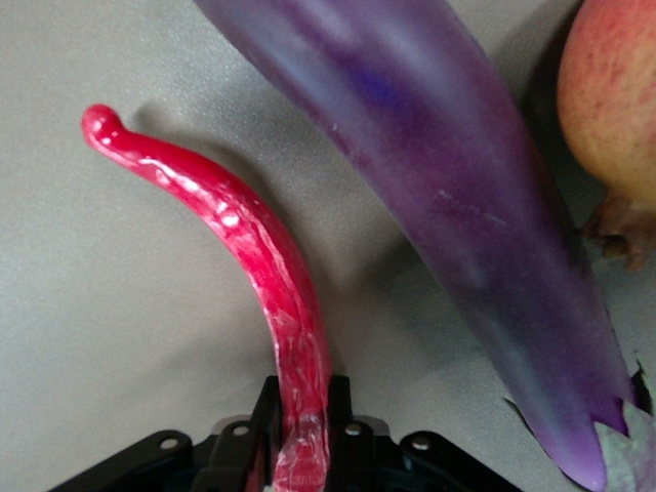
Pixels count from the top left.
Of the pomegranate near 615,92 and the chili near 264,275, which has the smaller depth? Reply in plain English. It looks like the pomegranate is nearer.
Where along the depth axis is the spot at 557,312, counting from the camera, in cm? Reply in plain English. Roughly 10.5 centimetres from the viewpoint.
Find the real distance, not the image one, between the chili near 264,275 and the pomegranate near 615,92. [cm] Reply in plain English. It comes to 9.6 centimetres.
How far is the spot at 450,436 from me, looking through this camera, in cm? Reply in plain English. Somewhere near 16.4 centimetres.
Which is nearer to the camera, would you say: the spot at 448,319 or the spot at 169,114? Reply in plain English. I'd say the spot at 169,114.
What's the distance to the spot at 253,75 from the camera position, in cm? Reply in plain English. Maybe 11.5 centimetres.
